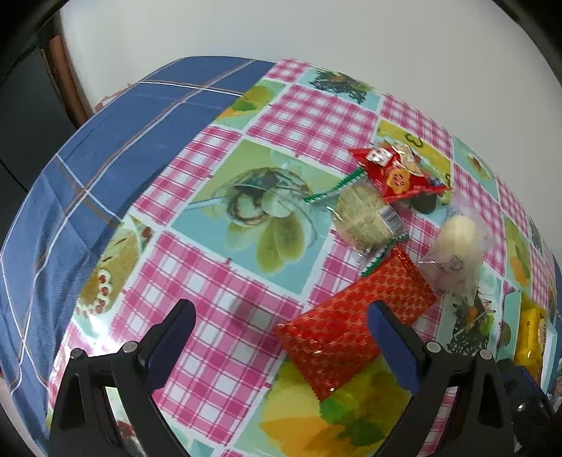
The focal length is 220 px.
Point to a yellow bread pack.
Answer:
(532, 334)

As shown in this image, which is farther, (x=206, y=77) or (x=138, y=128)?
(x=206, y=77)

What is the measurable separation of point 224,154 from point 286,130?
0.231 ft

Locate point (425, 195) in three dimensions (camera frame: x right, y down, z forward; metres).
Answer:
(0.157, -0.050, 0.190)

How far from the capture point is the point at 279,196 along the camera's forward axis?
0.178 metres

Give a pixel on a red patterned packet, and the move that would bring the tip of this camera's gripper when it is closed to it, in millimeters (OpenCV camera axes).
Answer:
(351,330), offset (47, 23, -3)

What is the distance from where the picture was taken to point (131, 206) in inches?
6.45

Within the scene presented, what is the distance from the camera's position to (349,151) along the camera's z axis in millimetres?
185

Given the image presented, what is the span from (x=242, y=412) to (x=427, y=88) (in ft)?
1.452

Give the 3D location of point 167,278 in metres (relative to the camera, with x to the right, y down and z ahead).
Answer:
(-0.083, 0.027, 0.143)

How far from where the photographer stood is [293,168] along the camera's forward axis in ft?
0.625

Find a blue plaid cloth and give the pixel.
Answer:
(87, 168)

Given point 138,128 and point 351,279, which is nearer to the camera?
point 351,279

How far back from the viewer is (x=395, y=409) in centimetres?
11.2

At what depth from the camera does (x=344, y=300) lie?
0.447 feet

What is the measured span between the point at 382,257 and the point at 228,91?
291mm

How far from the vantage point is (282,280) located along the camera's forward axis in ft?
0.491

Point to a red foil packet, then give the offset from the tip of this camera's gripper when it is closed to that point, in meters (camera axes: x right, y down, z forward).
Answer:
(400,174), offset (0.091, -0.086, 0.009)

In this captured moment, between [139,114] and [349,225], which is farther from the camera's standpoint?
[139,114]

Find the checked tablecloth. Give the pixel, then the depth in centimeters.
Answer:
(210,281), 14.5 centimeters

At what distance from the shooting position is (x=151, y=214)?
0.531 feet

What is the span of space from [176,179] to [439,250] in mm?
244
